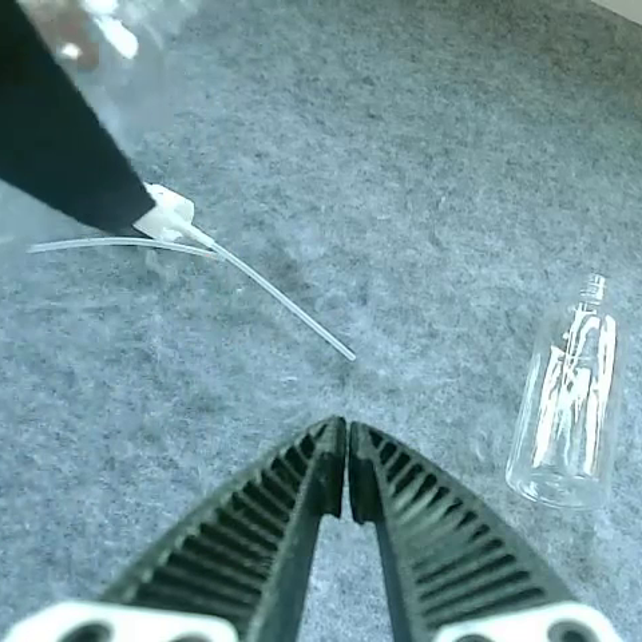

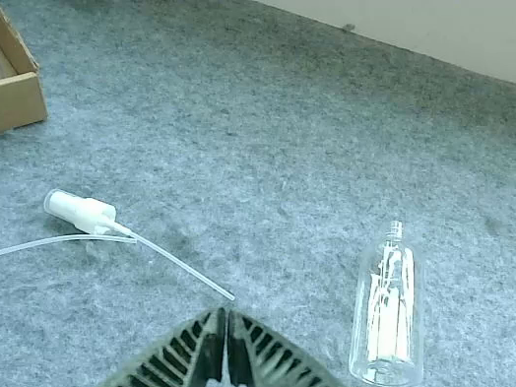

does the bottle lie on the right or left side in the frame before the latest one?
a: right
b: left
a
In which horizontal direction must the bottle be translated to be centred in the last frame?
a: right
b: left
b
